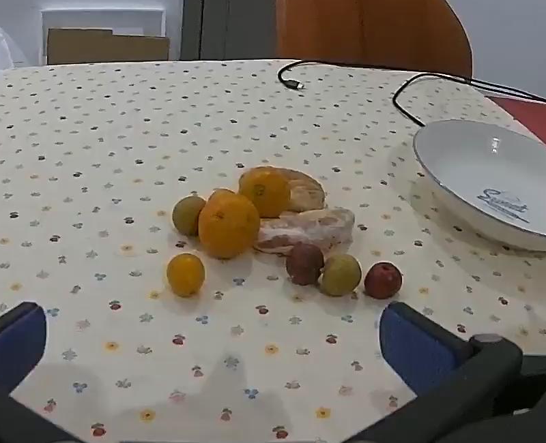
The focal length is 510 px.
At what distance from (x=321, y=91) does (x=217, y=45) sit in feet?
4.393

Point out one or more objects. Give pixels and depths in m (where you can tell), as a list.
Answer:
- empty white plate (512,195): 0.467 m
- orange chair (372,15): 0.896 m
- black cable (405,88)

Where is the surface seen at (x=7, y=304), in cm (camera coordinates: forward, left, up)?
(27.9, 16.1, -5.3)

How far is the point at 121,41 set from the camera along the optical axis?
5.559 ft

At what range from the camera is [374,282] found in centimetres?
33.0

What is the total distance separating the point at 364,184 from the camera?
45.2 cm

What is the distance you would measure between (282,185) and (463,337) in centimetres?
17.1

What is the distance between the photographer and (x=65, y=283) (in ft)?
0.995

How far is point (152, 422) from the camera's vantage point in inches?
9.25

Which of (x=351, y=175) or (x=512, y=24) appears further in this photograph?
(x=512, y=24)

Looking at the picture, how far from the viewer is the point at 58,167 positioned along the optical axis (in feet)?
1.353

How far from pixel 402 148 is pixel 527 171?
14.2cm

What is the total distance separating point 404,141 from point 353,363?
12.68 inches

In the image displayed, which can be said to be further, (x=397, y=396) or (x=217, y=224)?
(x=217, y=224)

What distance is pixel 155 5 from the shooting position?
1711 millimetres

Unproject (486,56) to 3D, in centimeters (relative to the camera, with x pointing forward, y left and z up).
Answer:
(146.7, -69.7, 51.1)

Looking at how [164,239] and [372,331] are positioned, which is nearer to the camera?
[372,331]

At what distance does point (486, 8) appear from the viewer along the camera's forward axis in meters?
1.432
